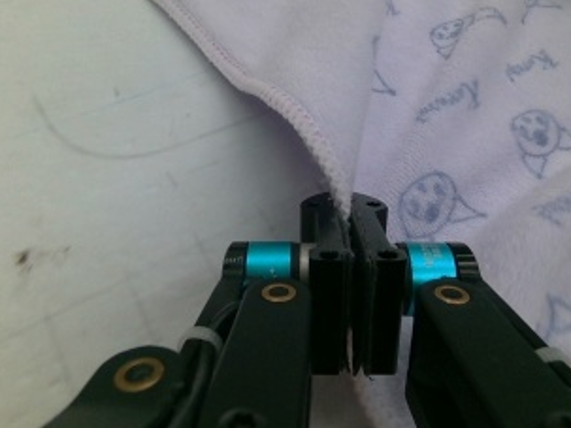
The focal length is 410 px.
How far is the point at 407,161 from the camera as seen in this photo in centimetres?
12.6

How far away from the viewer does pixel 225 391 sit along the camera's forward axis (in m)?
0.051

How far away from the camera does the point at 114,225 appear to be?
0.370 feet

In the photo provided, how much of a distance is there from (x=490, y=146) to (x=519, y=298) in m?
0.062

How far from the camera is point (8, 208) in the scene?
11.2 centimetres

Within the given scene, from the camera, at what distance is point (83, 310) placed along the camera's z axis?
0.102 meters

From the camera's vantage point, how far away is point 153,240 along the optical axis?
0.367 ft

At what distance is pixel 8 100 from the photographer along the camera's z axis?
129 millimetres

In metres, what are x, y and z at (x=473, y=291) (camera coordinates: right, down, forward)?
(0.033, 0.014, 0.071)

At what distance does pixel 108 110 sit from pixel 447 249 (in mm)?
109

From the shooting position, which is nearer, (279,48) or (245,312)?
(245,312)

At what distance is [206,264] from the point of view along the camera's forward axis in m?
0.110

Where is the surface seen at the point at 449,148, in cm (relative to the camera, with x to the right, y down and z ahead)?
(5.4, -2.2, 13.3)

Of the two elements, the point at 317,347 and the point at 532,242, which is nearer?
the point at 317,347

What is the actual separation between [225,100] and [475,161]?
0.280 feet

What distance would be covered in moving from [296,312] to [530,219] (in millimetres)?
85
